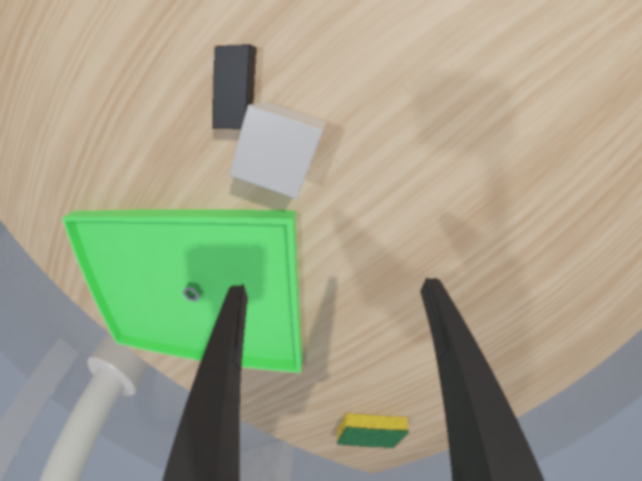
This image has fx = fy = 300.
Q: Is the closest approach of the TCP's axis to the block located at <232, 84> within 0.03 metres? Return JSON.
A: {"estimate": false}
Q: How big is the gap between the gripper tips and the tray located at <202, 254> in m? Return JSON.
A: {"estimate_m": 0.168}
Q: Estimate how far the nut located at <191, 293> sits to the left or right of the gripper tips. [m] Return JSON. Positive means right.
A: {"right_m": -0.124}
